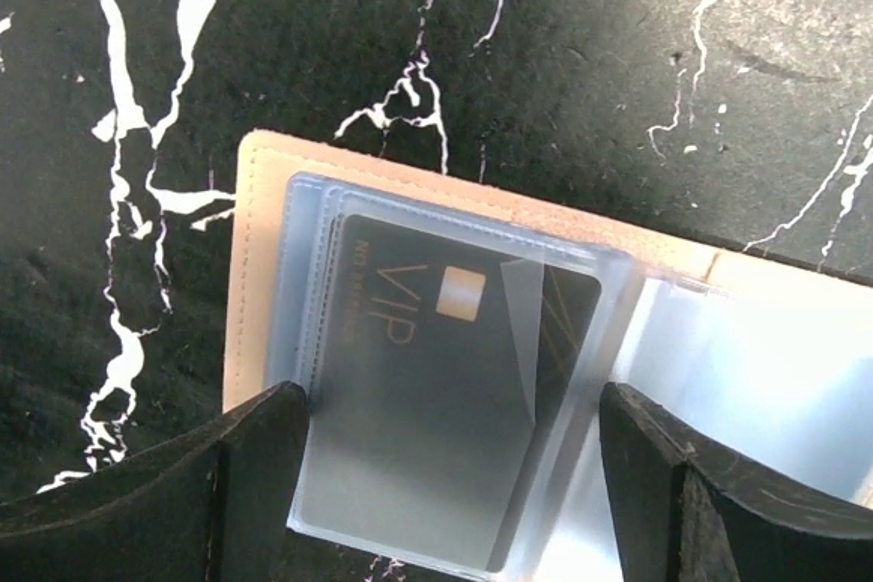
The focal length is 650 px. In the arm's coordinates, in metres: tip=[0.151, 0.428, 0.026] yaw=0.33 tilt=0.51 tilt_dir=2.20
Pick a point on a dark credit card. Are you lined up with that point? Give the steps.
Dark credit card: pixel (457, 318)
Going straight down, the gripper lands at: (449, 396)
Gap right in the image: about 0.001 m
Gap up in the image: about 0.020 m
Image right, in the arm's axes = (cos(yaw), sin(yaw)) = (cos(0.33), sin(0.33)) = (0.946, 0.324)
Image up, in the arm's axes = (-sin(yaw), cos(yaw)) = (-0.324, 0.946)
Move = gap right * image right + gap up * image up = 0.001 * (0.946, 0.324) + 0.020 * (-0.324, 0.946) = (-0.006, 0.019) m
New position = tip + move = (0.151, 0.428) + (-0.006, 0.019) = (0.145, 0.447) m
Distance to move = sqrt((-0.006)^2 + 0.019^2) = 0.01992 m
Lined up (within 0.02 m)? 0.01992 < 0.02, so yes
